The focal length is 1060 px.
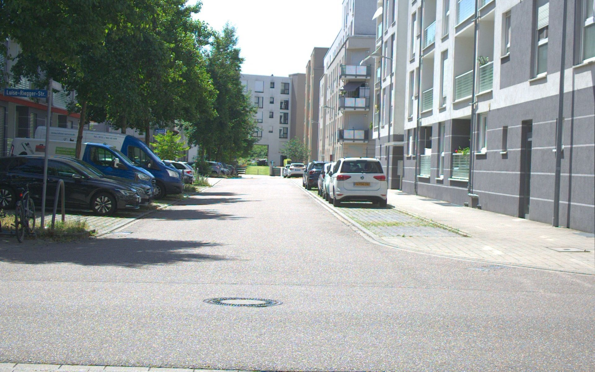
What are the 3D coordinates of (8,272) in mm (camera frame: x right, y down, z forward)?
(-3581, 1122, 13233)

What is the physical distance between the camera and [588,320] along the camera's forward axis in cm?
1004

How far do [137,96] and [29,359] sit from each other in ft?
78.6

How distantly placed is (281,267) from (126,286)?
10.9ft

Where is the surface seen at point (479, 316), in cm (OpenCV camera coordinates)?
(174, 126, 1006)

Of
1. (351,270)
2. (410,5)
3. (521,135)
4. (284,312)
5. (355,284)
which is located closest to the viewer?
(284,312)

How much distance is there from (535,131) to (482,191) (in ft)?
22.1

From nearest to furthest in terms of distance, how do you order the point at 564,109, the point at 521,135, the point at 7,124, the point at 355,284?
the point at 355,284
the point at 564,109
the point at 521,135
the point at 7,124

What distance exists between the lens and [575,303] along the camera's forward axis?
11377 millimetres

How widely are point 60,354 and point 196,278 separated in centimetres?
522

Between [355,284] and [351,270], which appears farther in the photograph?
[351,270]

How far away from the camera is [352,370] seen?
25.0 ft

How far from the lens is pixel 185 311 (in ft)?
31.9

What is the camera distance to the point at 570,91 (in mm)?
24466

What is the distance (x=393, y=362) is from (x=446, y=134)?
36.0m

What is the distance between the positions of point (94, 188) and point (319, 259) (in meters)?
13.4

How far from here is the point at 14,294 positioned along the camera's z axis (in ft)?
35.3

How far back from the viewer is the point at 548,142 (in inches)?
1060

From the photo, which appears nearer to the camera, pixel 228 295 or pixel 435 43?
pixel 228 295

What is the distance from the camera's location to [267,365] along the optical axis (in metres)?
7.73

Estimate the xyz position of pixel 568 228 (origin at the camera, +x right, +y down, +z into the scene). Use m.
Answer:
(6.05, 1.02, 23.50)

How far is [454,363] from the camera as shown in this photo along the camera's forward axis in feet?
25.9
